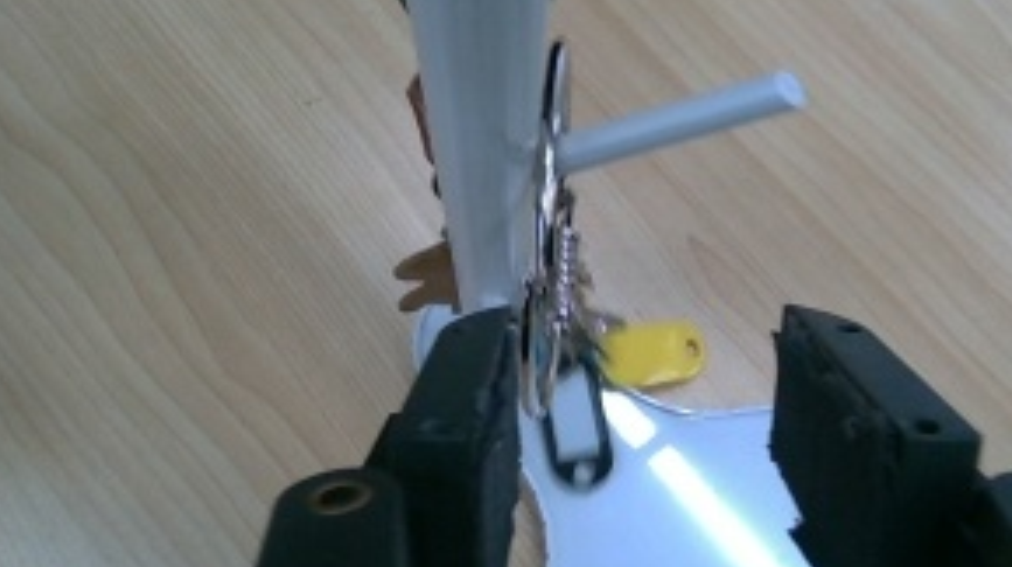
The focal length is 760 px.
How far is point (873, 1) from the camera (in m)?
0.342
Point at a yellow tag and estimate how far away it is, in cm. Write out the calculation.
Pixel: (653, 355)
Endpoints: (653, 320), (653, 386)
Span in pixels = 386 - 320 = 66 px
Real span: about 2.5 cm
Depth = focal length * real span / span in pixels = 760 * 2.5 / 66 = 28.8 cm
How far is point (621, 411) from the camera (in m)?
0.264
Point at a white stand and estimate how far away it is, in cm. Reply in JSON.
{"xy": [477, 99], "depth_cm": 11.7}
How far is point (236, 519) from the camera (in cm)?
25.5
